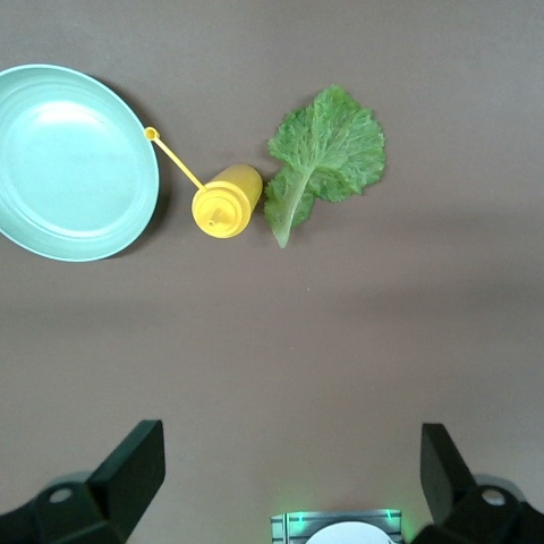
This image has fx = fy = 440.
> In a copy of this image mirrored top-to-bottom, is the crinkly green lettuce leaf to the right or left of the yellow squeeze bottle near (227, 203)?
right
> To slide the crinkly green lettuce leaf until it touches the yellow squeeze bottle near (227, 203), which way, left or right, must the crinkly green lettuce leaf be pushed as seen in the image?
left
